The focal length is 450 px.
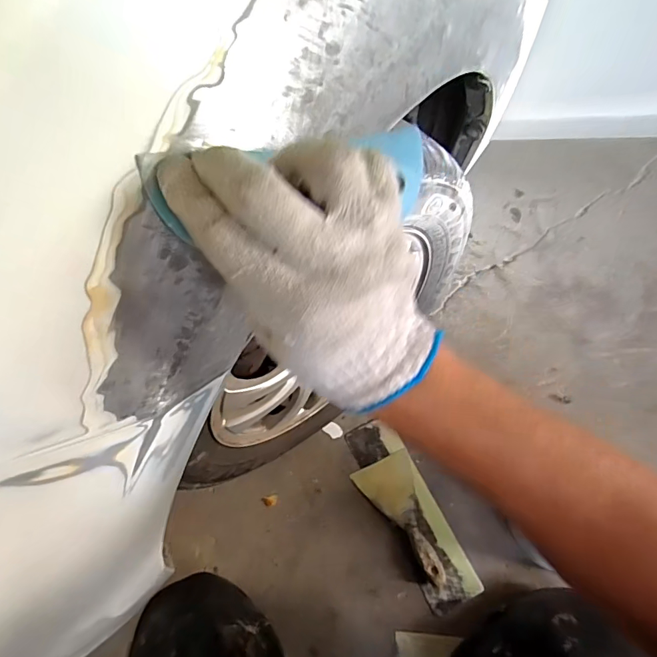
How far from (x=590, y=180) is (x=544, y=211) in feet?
0.62

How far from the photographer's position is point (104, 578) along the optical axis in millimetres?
321

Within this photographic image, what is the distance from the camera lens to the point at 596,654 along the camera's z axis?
0.917ft

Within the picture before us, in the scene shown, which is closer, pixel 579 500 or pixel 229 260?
pixel 229 260

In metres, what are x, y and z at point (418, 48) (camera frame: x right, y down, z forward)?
(0.061, -0.190, 0.303)

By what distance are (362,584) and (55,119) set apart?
0.73 meters

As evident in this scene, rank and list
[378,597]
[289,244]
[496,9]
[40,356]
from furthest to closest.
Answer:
[378,597]
[496,9]
[40,356]
[289,244]

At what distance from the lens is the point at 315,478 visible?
77.3cm

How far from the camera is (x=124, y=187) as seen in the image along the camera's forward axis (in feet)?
0.62

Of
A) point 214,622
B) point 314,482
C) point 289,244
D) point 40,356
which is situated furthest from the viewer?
point 314,482

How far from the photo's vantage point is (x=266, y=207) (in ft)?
0.55

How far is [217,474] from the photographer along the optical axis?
59.7cm

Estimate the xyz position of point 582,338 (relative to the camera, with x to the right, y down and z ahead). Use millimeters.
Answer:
(522, 20, 919)

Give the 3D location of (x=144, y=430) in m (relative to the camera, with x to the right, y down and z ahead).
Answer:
(-0.102, 0.057, 0.249)

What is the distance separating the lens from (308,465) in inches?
30.70

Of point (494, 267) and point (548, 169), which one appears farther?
point (548, 169)

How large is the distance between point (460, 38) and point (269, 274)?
303 millimetres

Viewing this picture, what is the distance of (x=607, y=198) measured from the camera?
3.616 ft

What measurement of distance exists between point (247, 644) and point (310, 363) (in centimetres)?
42.4

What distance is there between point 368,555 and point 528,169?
37.49 inches

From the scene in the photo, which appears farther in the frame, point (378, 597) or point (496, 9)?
point (378, 597)

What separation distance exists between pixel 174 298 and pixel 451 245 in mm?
480

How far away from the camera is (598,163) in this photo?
3.729 ft
